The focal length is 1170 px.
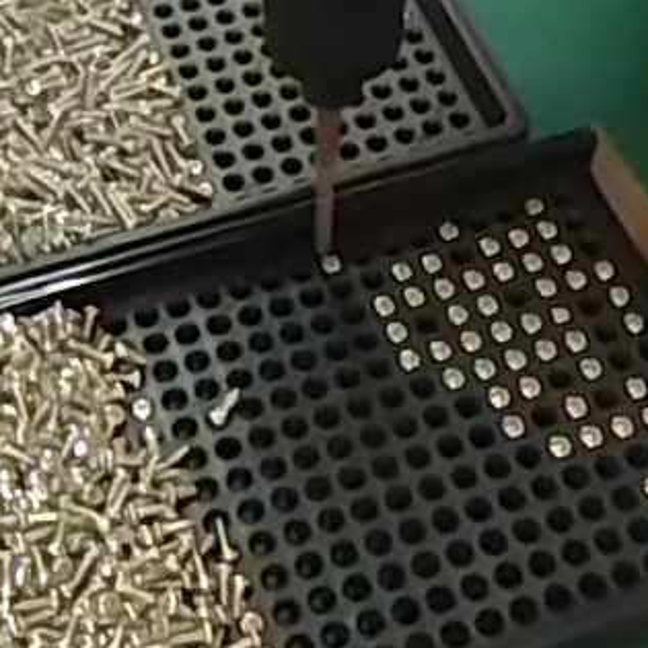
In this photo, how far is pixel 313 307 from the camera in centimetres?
21.4

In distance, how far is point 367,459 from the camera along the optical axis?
0.653 ft

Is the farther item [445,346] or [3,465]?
[445,346]

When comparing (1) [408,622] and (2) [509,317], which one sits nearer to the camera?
(1) [408,622]

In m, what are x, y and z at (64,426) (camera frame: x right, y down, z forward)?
(-0.043, 0.017, 0.191)

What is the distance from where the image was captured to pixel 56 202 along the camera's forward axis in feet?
0.692

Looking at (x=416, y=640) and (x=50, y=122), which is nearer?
(x=416, y=640)

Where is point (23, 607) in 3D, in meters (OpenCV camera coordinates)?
(-0.045, 0.042, 0.171)

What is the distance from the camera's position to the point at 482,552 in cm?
19.2

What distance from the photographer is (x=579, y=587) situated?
0.190 metres

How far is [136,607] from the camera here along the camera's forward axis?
0.579 ft

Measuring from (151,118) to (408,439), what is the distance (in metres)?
0.083

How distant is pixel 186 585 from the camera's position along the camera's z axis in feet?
0.600

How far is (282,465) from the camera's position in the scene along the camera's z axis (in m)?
0.197

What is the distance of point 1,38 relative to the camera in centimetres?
23.0

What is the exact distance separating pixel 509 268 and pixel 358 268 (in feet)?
0.092

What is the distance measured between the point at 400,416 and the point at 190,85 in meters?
0.084

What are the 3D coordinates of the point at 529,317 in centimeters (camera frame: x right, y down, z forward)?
(3.7, -0.1, 21.4)

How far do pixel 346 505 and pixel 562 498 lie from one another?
36 mm

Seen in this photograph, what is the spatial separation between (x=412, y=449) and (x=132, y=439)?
48 millimetres
